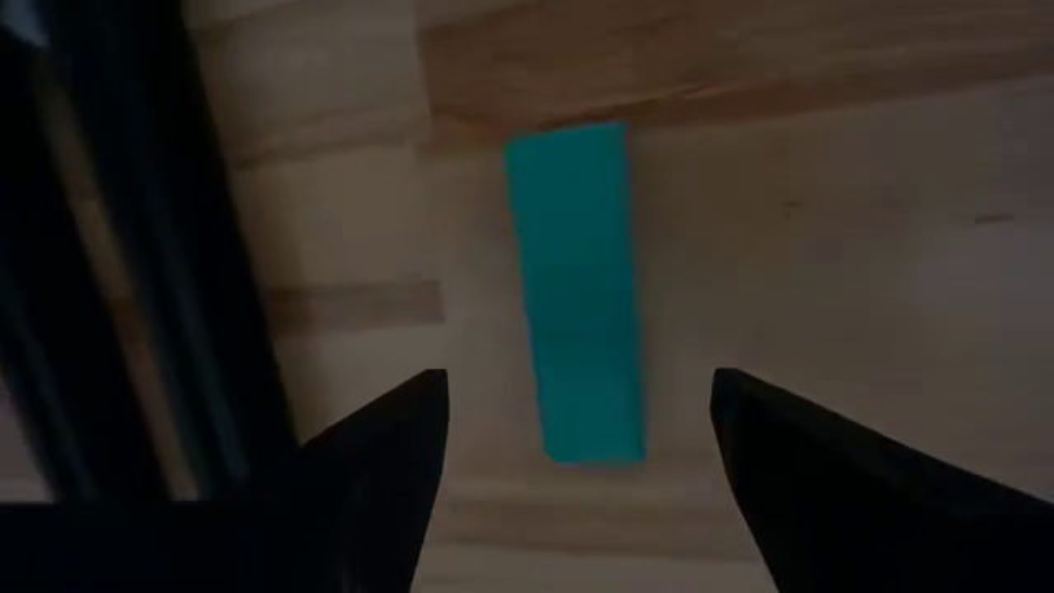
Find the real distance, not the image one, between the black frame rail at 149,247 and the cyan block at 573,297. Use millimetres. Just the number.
115
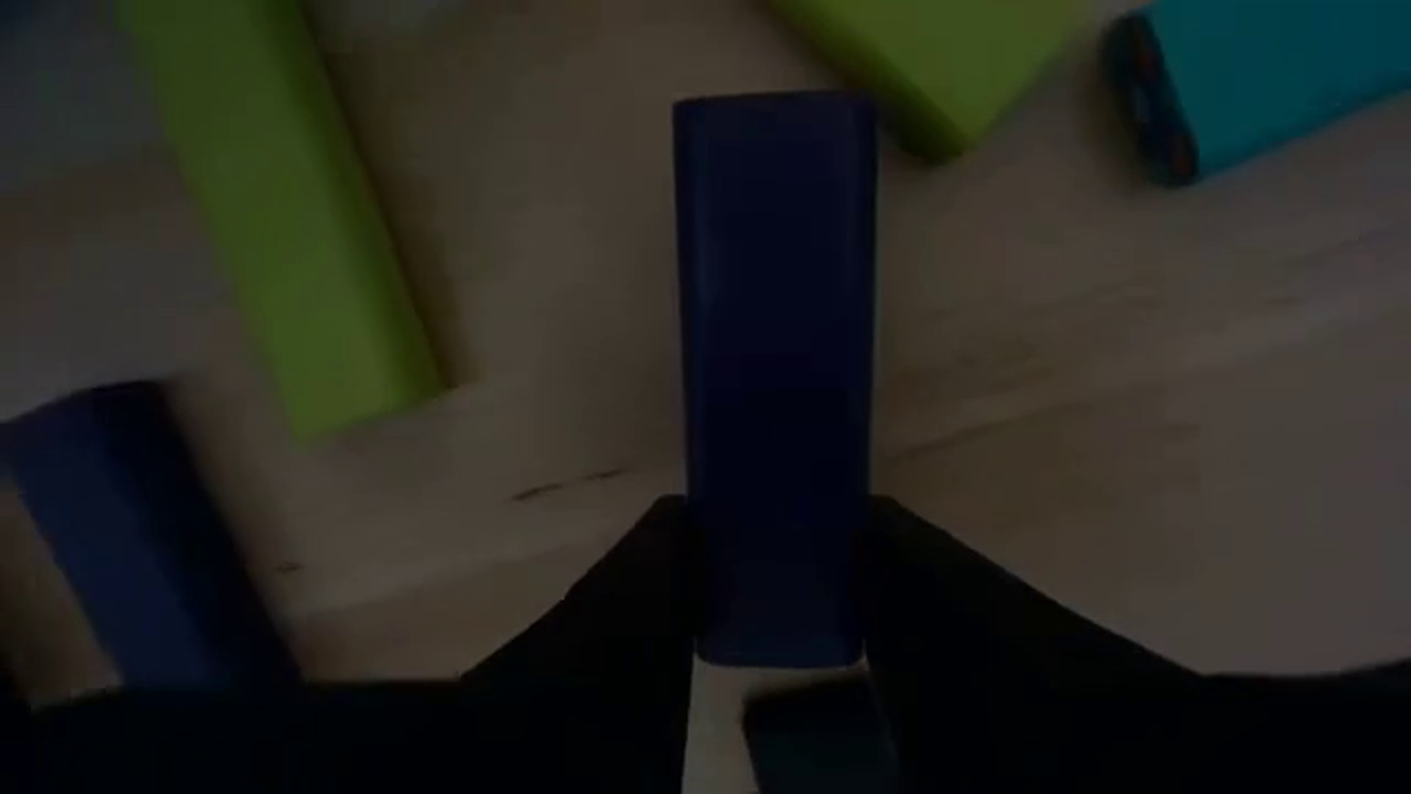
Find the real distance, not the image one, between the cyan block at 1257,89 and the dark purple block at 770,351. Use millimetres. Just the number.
77
